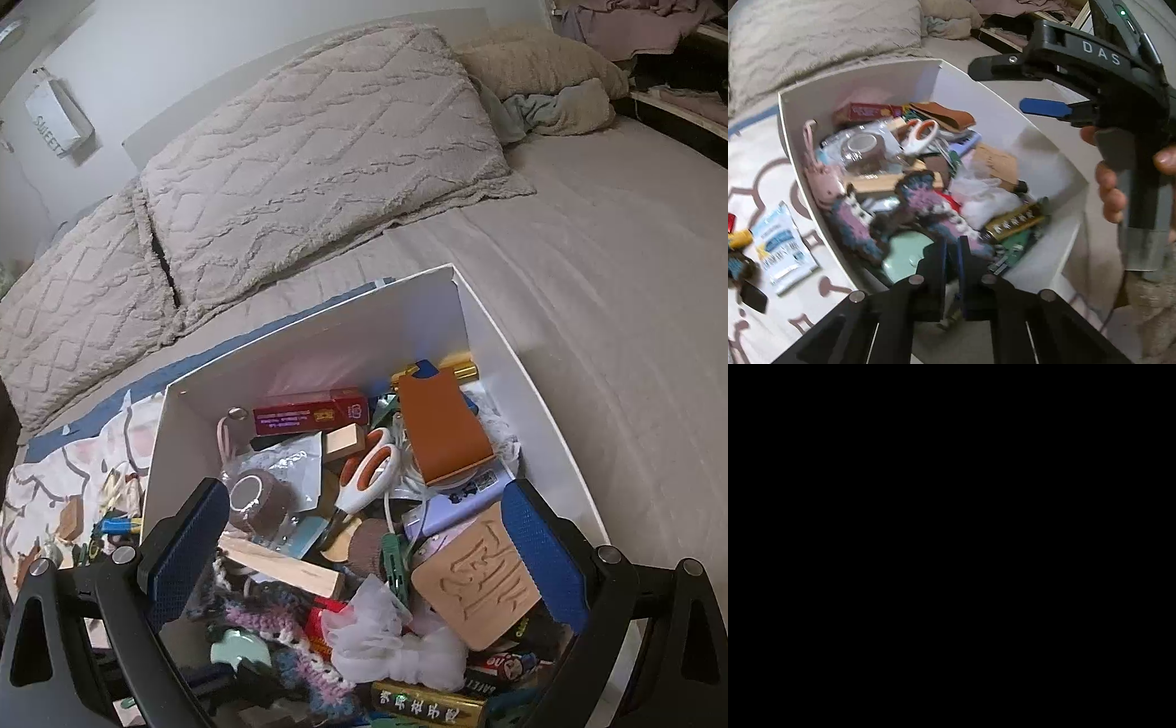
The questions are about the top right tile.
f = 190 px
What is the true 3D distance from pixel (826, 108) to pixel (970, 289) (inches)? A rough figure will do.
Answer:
I get 10 in.
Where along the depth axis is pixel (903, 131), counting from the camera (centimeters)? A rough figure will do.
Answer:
Estimated at 25 cm.
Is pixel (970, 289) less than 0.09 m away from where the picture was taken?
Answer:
Yes
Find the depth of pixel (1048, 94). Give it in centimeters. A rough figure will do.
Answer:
Depth: 71 cm.
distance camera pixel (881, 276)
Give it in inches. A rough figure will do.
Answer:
The camera is 5 in from pixel (881, 276).
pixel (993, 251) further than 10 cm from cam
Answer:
Yes
